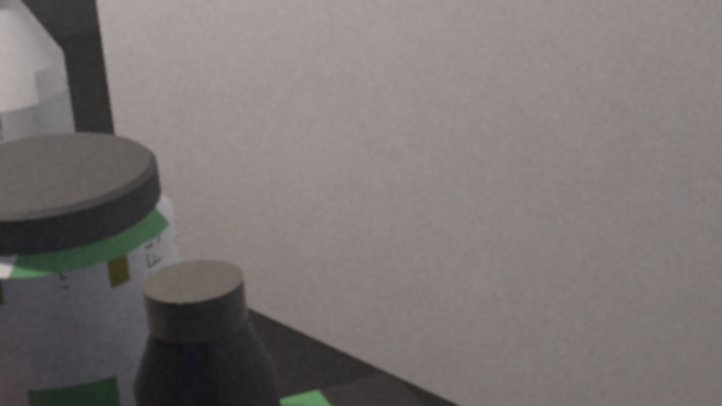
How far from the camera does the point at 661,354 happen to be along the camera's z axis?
0.516 metres

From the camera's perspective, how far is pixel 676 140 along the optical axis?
0.484m

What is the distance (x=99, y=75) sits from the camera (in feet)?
3.424

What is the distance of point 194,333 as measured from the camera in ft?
1.513

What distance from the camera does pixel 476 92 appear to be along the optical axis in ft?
1.786

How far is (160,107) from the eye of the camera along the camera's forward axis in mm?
703

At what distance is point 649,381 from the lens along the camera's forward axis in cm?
52.4

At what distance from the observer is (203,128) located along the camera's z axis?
68.1cm
